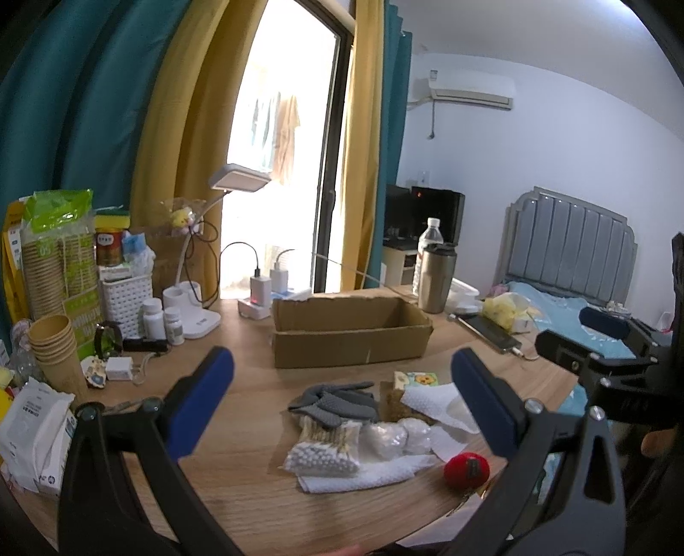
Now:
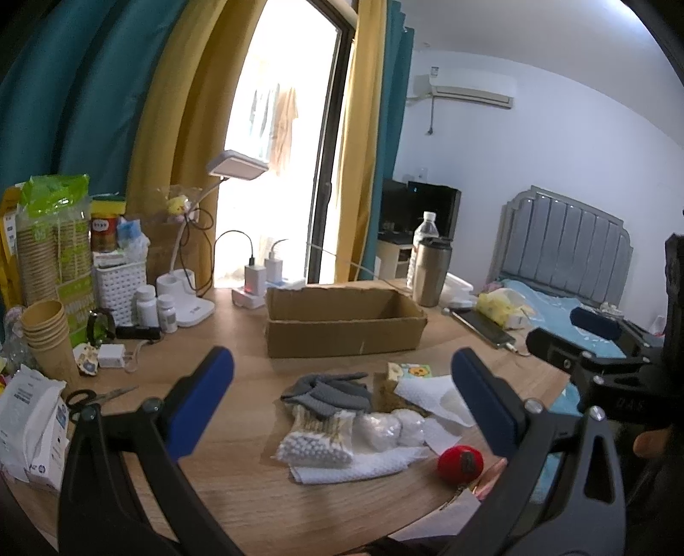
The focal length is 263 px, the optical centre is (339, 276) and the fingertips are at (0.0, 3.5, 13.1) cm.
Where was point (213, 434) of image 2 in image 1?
[221, 444]
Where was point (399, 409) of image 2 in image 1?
[405, 418]
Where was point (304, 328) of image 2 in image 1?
[310, 338]
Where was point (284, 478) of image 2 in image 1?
[292, 487]
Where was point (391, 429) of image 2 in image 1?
[397, 438]
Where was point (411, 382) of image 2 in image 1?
[417, 391]
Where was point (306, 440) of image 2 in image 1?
[313, 451]
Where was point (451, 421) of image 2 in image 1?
[457, 429]
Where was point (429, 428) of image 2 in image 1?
[436, 436]
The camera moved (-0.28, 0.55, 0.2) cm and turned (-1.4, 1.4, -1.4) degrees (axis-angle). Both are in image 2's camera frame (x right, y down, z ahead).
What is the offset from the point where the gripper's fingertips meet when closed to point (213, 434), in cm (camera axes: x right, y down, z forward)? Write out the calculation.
In image 1: (221, 444)
Lens distortion: too large to triangulate
Estimated depth ≈ 21.9 cm
Right of the camera ≈ -13.4 cm
Down from the camera ≈ 16.9 cm
Offset = (right, down, depth) − fingertips = (-13.4, 16.9, 21.9) − (0.0, 3.5, 13.1) = (-13.4, 13.4, 8.8) cm
Between the fingers? no
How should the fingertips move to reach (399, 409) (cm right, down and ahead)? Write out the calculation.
In image 1: (405, 418)
Lens distortion: too large to triangulate
Estimated depth ≈ 25.4 cm
Right of the camera ≈ 6.5 cm
Down from the camera ≈ 14.5 cm
Offset = (right, down, depth) − fingertips = (6.5, 14.5, 25.4) − (0.0, 3.5, 13.1) = (6.5, 11.0, 12.3) cm
Between the fingers? no
